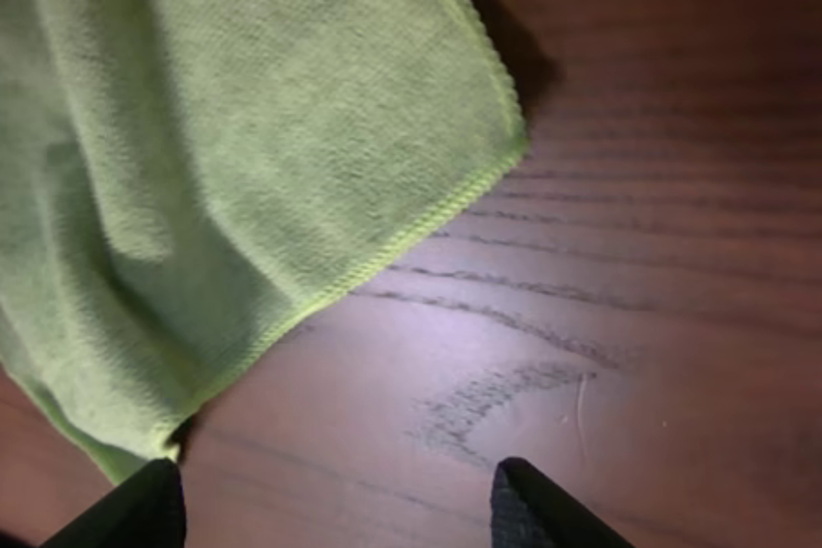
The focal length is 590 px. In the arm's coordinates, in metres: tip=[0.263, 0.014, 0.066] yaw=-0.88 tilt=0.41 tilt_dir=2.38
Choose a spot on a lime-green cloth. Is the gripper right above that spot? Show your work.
Lime-green cloth: at (138, 147)
Where the gripper would land: (449, 290)
Error right in the image: about -0.088 m
Error up in the image: about 0.034 m
Image right, in the arm's axes = (cos(yaw), sin(yaw)) = (cos(-0.88), sin(-0.88)) = (0.637, -0.771)
Image up, in the arm's axes = (-sin(yaw), cos(yaw)) = (0.771, 0.637)
Move = error right * image right + error up * image up = -0.088 * (0.637, -0.771) + 0.034 * (0.771, 0.637) = (-0.030, 0.090) m
Target = tip + move = (0.263, 0.014) + (-0.030, 0.090) = (0.233, 0.104) m
Distance to move = sqrt((-0.030)^2 + 0.090^2) = 0.095 m
Lined up (within 0.02 m)? 0.095 >= 0.02, so no
